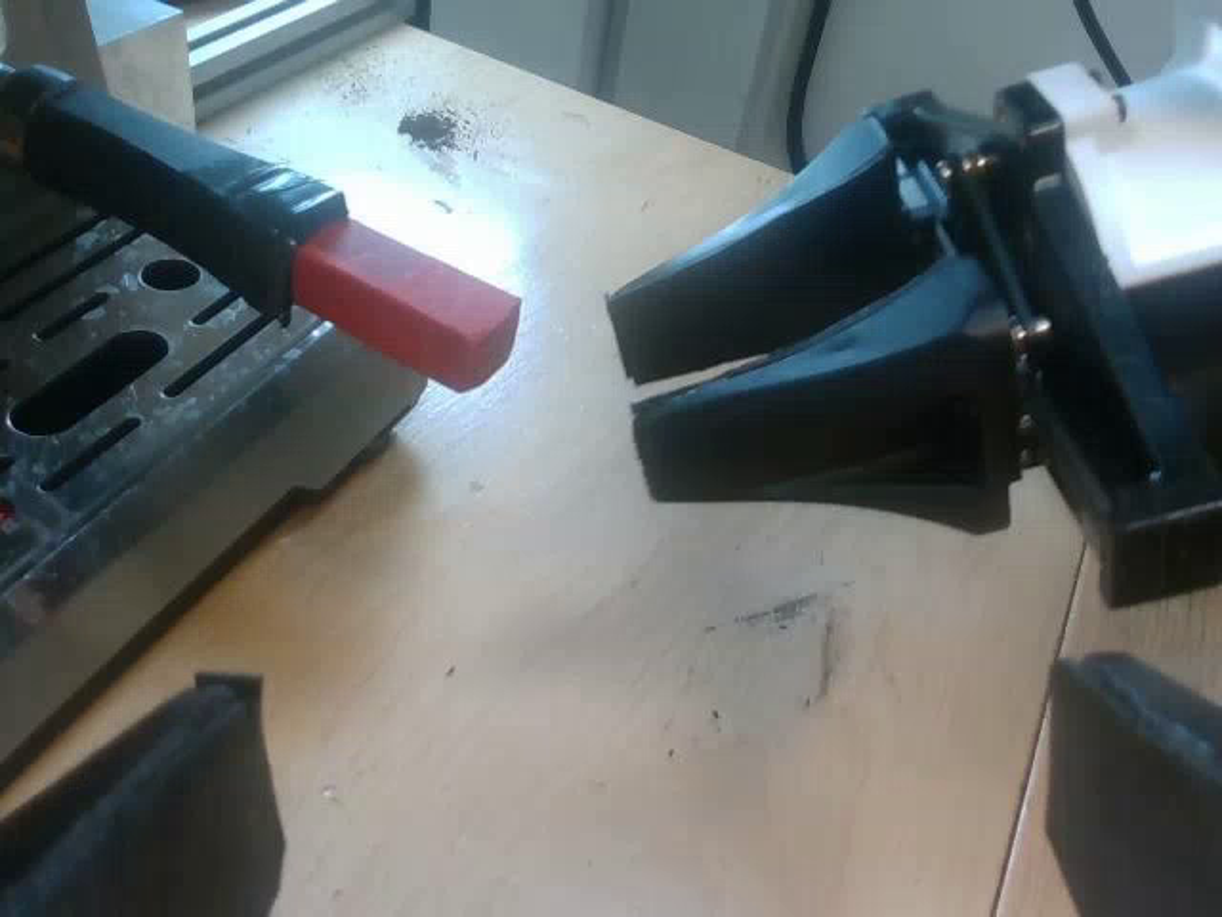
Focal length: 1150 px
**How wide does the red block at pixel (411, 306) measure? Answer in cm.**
2.4 cm

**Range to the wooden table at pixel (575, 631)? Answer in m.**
0.387 m

